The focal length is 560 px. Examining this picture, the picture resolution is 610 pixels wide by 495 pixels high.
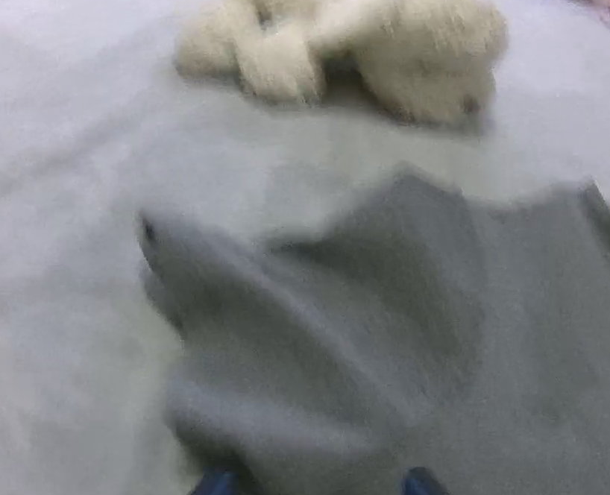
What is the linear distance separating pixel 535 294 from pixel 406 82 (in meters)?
0.212

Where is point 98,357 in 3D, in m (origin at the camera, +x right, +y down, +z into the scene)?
(-0.085, 0.043, 0.217)

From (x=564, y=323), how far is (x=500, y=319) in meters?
0.037

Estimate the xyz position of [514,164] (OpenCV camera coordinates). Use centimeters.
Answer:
(15.5, -6.7, 39.9)

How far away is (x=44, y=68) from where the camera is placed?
464 mm

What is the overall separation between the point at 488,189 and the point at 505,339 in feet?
0.465

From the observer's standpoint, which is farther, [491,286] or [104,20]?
[104,20]

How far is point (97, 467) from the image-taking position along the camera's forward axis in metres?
0.177

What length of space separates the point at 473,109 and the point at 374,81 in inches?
3.36

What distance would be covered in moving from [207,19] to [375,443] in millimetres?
402

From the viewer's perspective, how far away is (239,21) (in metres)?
0.458

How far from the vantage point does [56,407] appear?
19.5 cm

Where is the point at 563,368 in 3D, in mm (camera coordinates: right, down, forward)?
(121, 53, 238)

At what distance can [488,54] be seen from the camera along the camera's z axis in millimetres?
406

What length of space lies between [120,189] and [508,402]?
23.5 centimetres

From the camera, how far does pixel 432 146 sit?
399 millimetres

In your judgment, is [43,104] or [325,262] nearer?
[325,262]

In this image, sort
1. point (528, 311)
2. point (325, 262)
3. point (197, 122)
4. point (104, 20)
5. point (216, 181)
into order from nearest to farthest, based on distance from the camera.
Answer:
point (325, 262) → point (528, 311) → point (216, 181) → point (197, 122) → point (104, 20)

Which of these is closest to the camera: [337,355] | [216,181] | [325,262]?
[337,355]

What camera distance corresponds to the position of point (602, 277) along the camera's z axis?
0.297 meters

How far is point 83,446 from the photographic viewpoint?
0.183 meters

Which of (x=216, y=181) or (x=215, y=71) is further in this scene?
(x=215, y=71)

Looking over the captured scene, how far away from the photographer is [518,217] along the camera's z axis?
333 millimetres
